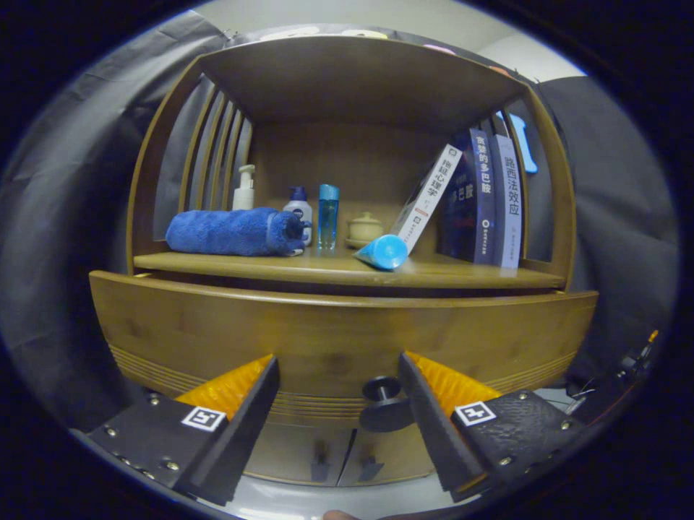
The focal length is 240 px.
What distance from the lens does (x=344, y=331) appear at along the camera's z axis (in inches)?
5.65

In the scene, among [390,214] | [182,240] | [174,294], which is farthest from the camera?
[390,214]

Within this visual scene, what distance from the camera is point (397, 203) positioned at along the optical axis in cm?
53.1

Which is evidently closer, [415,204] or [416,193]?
[415,204]

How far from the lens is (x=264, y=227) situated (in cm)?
24.2

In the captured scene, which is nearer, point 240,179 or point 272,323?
point 272,323

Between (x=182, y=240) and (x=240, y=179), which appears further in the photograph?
(x=240, y=179)

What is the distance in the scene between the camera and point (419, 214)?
14.72 inches

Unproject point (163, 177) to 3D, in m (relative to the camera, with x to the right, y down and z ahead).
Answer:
(-0.509, -0.275, 0.472)

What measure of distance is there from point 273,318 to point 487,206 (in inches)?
14.02

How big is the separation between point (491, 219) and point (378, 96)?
1.150ft

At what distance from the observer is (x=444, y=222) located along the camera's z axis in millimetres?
481

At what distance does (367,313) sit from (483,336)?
96 millimetres

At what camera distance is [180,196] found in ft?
0.904

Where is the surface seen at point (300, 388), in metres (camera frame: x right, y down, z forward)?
(-0.033, 0.107, 0.146)

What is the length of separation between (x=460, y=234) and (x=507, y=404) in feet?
1.234

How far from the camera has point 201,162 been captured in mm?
311

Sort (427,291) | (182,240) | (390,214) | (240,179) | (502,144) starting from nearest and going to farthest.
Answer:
(427,291), (182,240), (502,144), (240,179), (390,214)

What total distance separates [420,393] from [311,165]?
0.546m

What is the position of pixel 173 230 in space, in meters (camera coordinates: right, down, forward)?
(-0.215, -0.046, 0.236)

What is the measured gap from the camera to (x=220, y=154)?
35.4cm

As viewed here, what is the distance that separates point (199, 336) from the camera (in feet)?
0.460

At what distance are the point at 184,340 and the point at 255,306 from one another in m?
0.075
